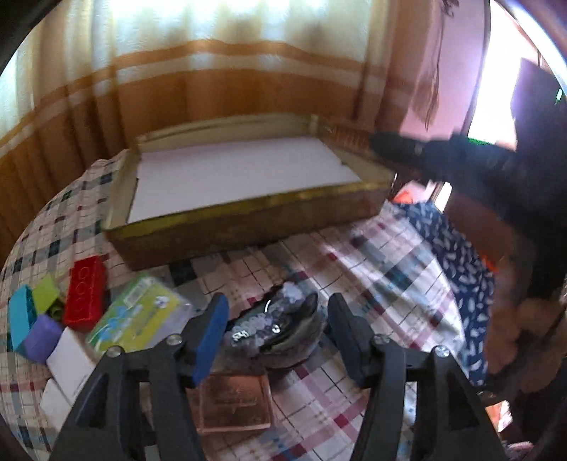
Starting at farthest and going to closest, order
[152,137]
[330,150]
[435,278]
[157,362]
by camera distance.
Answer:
[330,150] > [152,137] > [435,278] > [157,362]

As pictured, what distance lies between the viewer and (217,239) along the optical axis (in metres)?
0.17

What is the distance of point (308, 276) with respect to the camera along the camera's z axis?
0.580ft

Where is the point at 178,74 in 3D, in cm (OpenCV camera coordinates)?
(-20.8, -35.2, 31.6)

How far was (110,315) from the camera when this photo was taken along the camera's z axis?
11.0 centimetres

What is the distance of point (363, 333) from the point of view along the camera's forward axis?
8.0 centimetres

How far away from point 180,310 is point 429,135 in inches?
32.39

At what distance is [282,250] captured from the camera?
0.635 feet

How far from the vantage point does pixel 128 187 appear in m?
0.20

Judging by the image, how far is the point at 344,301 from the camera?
0.10 metres

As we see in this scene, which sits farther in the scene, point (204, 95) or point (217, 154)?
point (204, 95)

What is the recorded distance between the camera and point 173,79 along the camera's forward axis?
0.32 metres

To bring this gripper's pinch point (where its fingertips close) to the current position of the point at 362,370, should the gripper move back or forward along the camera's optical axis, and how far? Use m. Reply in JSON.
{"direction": "back", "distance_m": 0.066}

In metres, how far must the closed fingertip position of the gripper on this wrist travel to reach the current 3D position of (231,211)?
0.07

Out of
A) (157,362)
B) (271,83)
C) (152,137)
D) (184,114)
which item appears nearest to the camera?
(157,362)

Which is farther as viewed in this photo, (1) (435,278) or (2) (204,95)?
(2) (204,95)

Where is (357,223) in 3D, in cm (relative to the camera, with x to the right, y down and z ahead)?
(8.5, -2.0, 21.9)

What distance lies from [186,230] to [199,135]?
0.20 meters

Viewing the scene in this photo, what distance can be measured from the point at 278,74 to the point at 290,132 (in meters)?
0.14

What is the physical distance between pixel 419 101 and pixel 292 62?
1.420 ft

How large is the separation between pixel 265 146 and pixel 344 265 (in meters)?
0.21

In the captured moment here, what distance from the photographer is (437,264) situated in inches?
7.63

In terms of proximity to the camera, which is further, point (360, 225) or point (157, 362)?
point (360, 225)

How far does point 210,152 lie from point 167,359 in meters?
0.28

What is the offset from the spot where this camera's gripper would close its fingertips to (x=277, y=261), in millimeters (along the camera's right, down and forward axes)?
(0, -19, 55)

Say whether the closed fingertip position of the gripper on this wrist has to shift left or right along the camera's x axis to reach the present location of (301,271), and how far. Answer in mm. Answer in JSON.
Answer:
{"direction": "right", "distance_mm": 21}

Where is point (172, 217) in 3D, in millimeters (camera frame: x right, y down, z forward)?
(-72, -17, 135)
